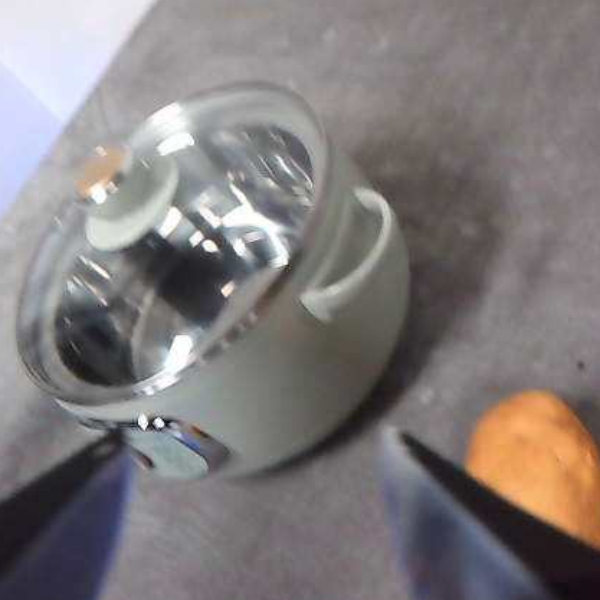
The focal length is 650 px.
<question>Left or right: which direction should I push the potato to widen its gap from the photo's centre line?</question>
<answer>right</answer>
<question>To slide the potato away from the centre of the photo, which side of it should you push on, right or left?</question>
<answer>left</answer>
